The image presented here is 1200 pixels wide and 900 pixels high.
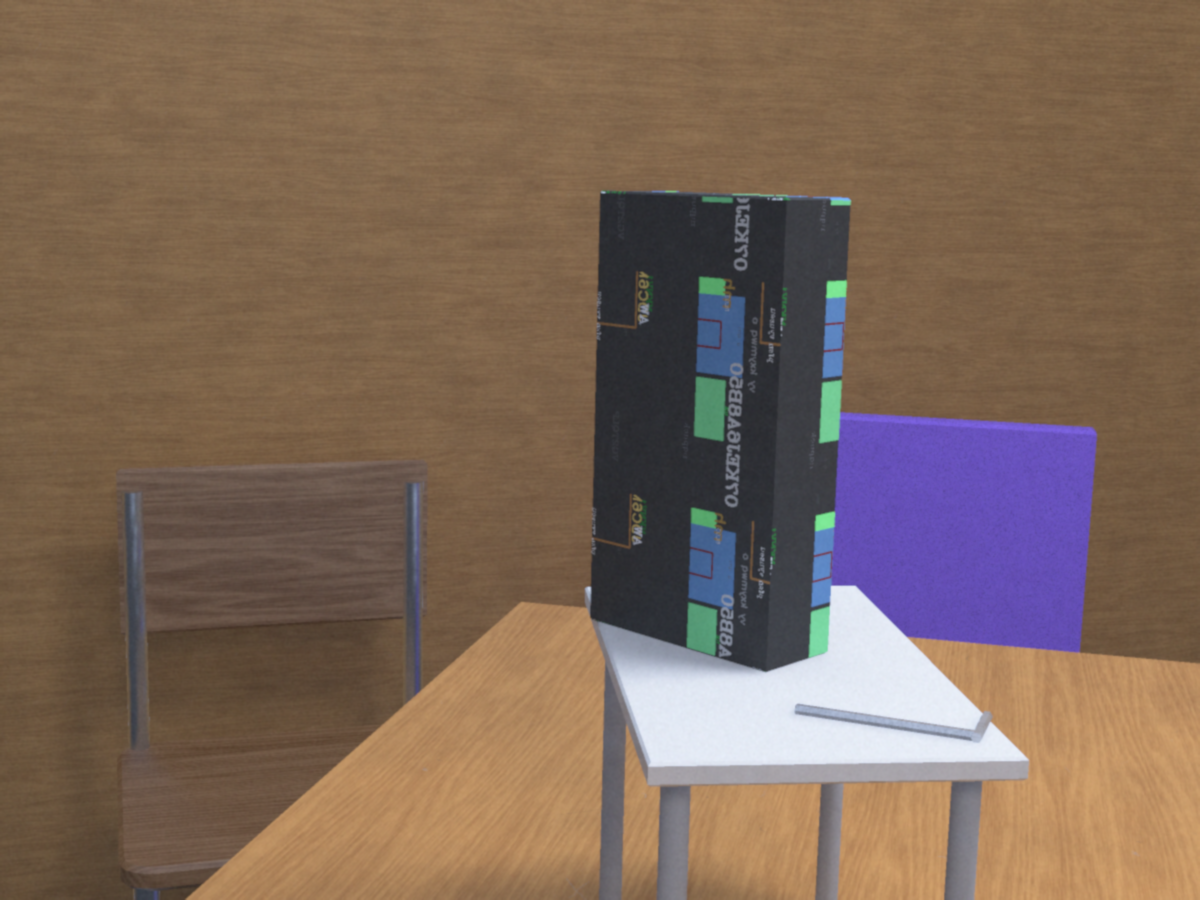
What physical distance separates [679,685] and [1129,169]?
8.055 feet

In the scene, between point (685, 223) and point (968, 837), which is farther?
point (685, 223)

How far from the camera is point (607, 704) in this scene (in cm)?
68.0

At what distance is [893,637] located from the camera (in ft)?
2.063

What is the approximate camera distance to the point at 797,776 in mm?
495

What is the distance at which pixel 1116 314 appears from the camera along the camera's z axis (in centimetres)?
282.0

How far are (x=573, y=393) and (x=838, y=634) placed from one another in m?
1.930

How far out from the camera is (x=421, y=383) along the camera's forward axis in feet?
8.115

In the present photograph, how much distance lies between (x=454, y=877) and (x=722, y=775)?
283 millimetres

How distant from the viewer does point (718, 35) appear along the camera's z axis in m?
2.516

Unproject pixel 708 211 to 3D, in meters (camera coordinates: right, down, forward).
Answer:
(0.039, -0.086, 0.576)

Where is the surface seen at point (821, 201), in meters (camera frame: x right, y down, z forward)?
(0.079, -0.088, 0.564)

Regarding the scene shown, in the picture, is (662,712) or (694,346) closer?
(662,712)

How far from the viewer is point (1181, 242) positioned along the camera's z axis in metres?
2.833

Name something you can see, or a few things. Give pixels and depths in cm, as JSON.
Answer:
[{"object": "hex key", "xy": [898, 722], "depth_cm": 52.3}]

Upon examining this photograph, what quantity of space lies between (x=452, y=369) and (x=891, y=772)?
2025mm

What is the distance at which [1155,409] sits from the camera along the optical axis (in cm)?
287.8

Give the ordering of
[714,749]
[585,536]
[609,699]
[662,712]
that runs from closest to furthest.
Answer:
[714,749]
[662,712]
[609,699]
[585,536]
